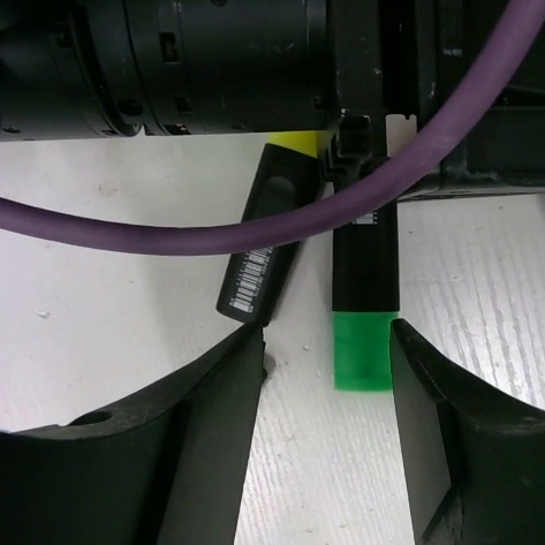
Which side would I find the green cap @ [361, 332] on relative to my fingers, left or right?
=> right
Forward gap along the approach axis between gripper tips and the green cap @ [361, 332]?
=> 13 millimetres
